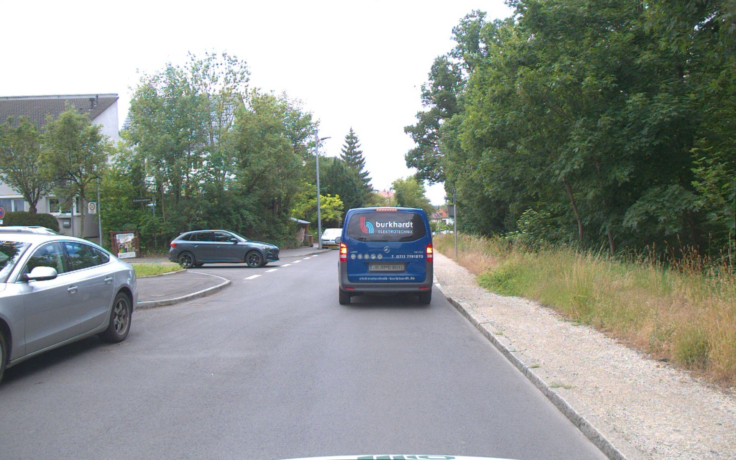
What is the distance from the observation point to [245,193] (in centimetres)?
3748

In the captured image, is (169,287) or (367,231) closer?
(367,231)

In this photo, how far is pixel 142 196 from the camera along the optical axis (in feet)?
109

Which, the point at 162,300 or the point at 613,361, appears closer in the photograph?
the point at 613,361

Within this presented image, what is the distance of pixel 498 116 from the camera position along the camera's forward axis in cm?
2143

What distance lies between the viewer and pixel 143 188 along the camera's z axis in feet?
109

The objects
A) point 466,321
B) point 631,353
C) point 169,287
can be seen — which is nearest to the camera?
point 631,353

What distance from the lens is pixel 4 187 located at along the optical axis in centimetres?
3560

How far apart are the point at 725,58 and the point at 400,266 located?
244 inches

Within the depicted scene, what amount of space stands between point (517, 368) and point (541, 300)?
5.47 metres

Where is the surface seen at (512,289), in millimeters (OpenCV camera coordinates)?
(3119, 1360, 13928)

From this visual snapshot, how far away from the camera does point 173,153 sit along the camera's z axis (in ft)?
105

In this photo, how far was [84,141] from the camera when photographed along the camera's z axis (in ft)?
69.9

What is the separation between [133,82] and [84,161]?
13.4 meters

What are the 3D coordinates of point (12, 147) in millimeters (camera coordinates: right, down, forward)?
(-18688, -3896, 32036)

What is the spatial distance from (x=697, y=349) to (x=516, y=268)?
8.55 m

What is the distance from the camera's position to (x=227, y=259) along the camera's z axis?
24.1 metres

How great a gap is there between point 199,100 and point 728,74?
28.2 metres

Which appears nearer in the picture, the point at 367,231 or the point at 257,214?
the point at 367,231

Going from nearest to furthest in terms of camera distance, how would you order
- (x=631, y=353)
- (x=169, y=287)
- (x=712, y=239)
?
1. (x=631, y=353)
2. (x=169, y=287)
3. (x=712, y=239)

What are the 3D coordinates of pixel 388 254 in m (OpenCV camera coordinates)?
(0.26, 0.50, 11.62)

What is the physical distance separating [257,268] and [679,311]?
1850cm

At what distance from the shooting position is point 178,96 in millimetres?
32280
